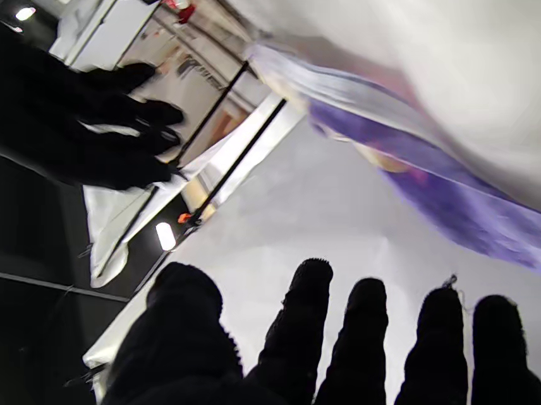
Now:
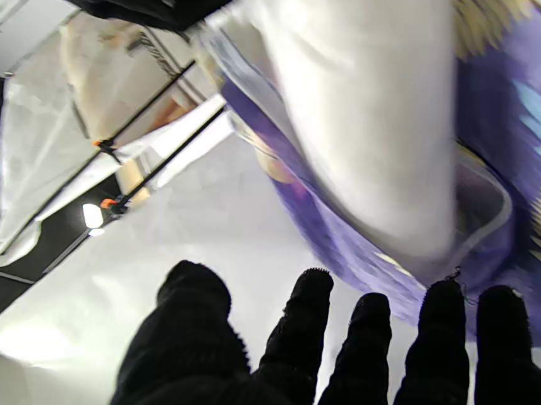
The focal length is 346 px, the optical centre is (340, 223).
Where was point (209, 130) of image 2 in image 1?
[265, 136]
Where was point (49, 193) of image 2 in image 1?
[130, 216]
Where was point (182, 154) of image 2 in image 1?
[243, 163]
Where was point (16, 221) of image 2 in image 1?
[106, 245]
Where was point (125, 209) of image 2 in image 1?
[199, 221]
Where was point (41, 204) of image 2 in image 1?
[125, 227]
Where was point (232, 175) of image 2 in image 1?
[294, 174]
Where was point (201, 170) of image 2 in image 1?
[263, 174]
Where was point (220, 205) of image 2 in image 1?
[287, 206]
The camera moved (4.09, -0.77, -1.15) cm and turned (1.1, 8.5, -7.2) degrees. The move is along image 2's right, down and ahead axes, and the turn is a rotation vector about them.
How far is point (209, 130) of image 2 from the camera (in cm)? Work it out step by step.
In image 1: (265, 136)
Lens distortion: small
With the camera's turn undone = (265, 136) rotated by (-1.1, -8.5, 7.2) degrees = (222, 127)
Parallax in x = 222 - 209 = 13 px
Pixels from centre = 222 - 340 = -118 px
Depth = (focal length * move right - pixels from centre * move ahead) / parallax = (346 * 4.09 - (-118) * (-1.15)) / 13 = (1415.14 - 135.7) / 13 = 1279.44 / 13 = 98.4 cm
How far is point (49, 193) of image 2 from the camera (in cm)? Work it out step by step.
In image 1: (130, 216)
Lens distortion: small
With the camera's turn undone = (130, 216) rotated by (-1.1, -8.5, 7.2) degrees = (55, 190)
Parallax in x = 55 - 49 = 6 px, too small to triangulate
Estimated depth ≈ 122.8 cm
